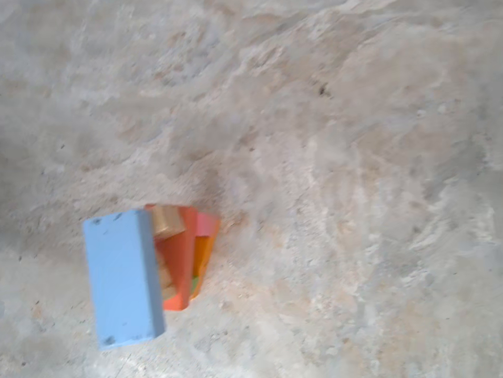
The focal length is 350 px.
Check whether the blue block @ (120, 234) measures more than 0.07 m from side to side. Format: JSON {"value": false}
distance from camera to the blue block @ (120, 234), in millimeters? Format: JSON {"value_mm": 174}
